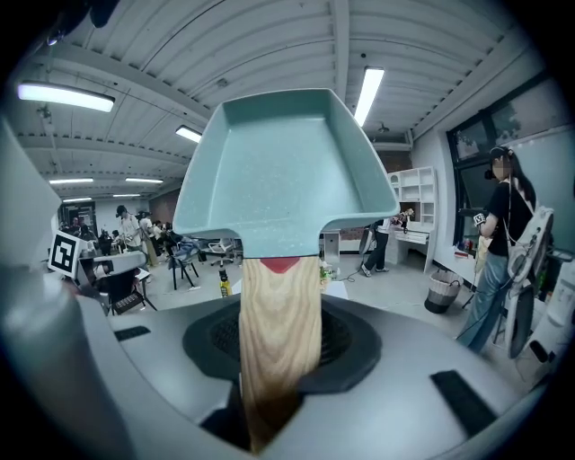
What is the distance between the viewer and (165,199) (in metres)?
4.799

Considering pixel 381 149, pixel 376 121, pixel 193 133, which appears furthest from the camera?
pixel 381 149

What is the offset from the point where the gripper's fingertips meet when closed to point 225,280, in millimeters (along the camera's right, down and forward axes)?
(-286, 217, 511)

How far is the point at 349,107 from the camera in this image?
68.67 inches

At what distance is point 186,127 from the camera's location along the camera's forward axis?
1.483m

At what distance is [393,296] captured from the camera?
147.7 centimetres

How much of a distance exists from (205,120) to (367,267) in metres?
3.696

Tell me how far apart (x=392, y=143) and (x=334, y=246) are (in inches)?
109.04

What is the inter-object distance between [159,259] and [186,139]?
13.637 feet

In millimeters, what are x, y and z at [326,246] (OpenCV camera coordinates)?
(995, 491, 3192)

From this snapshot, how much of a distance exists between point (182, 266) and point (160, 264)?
2360 millimetres

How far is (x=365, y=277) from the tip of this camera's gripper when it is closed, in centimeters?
260.6

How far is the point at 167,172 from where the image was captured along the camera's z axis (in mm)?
3664

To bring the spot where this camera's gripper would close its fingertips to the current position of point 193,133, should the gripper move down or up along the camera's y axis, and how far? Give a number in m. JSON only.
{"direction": "up", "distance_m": 1.485}

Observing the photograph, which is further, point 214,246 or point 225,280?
point 214,246

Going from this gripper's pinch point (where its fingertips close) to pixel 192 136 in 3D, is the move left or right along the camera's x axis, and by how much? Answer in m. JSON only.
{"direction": "left", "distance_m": 1.456}

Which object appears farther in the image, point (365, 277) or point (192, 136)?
point (365, 277)

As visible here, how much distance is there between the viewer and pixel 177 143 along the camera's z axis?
2.300 meters

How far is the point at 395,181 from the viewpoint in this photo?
243.2 cm

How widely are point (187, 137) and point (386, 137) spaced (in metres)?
4.276

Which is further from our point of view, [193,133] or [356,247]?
[356,247]

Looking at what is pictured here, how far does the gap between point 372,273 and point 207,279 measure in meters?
3.183

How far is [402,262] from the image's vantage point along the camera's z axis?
2335mm

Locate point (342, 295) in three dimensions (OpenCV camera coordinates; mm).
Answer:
(315, 378, 669)

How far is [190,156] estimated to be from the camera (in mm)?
3123

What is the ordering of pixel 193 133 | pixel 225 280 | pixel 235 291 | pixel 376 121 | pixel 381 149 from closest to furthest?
pixel 225 280 → pixel 235 291 → pixel 193 133 → pixel 376 121 → pixel 381 149

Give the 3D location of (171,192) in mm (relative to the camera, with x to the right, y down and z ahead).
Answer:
(-4776, -1407, 4648)
